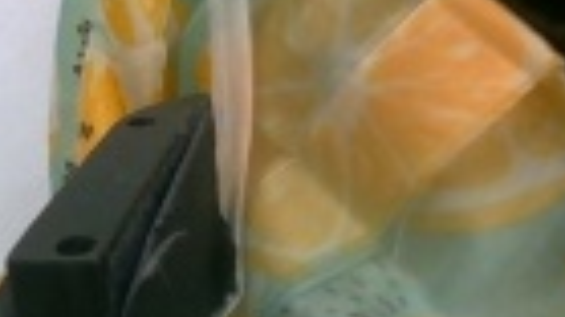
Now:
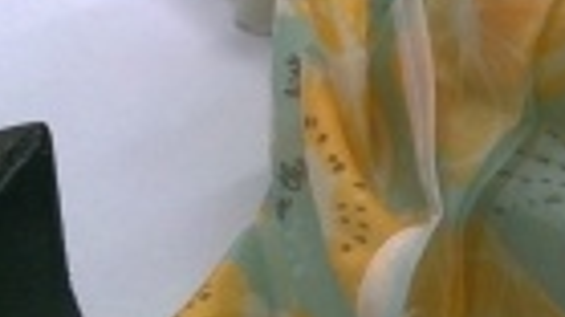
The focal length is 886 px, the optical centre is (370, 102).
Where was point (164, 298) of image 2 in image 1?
out of view
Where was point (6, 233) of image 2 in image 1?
on the gripper
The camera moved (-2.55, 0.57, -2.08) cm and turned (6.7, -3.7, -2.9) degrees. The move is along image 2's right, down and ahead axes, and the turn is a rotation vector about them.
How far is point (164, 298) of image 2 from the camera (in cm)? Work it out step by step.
Match in image 1: out of view, so can't triangulate
Depth by eye ≈ 21.0 cm
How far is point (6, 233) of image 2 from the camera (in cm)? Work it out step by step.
Match in image 1: it moves with the camera, so can't triangulate
Depth by eye ≈ 8.1 cm
